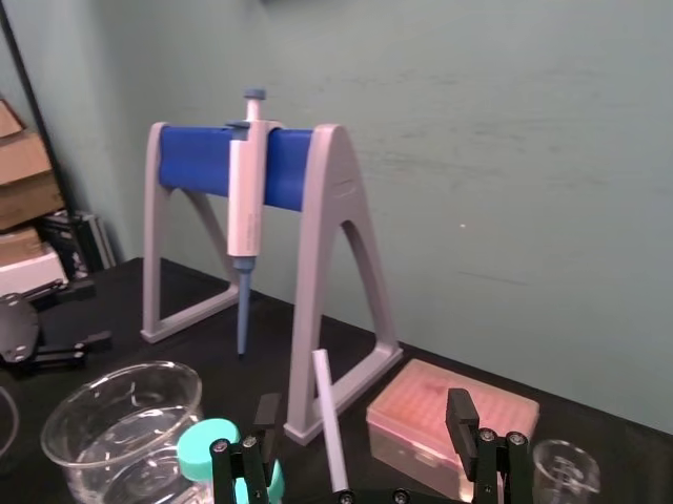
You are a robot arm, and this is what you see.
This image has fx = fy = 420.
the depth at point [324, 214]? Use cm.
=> 33.5 cm
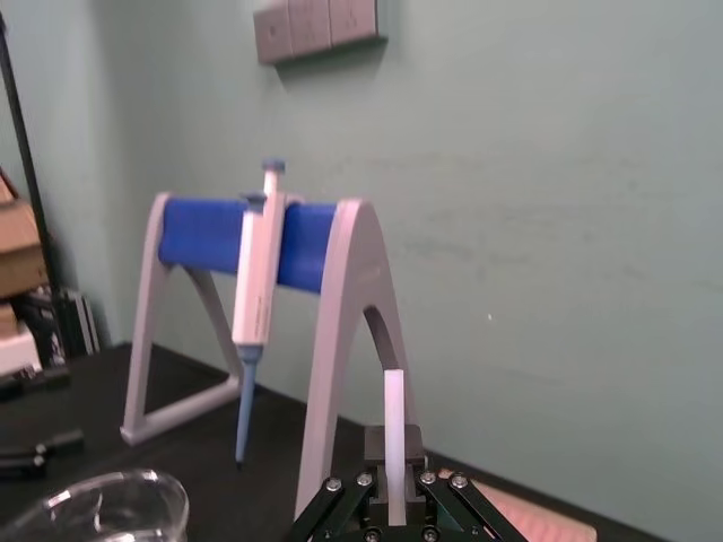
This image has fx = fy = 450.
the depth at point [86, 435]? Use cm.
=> 51.8 cm
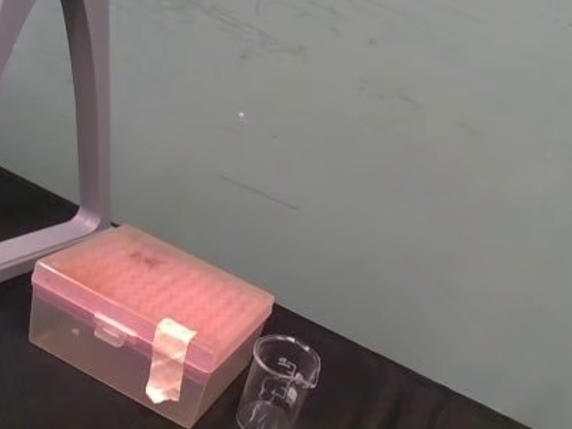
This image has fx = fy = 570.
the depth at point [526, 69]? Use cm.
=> 59.2 cm
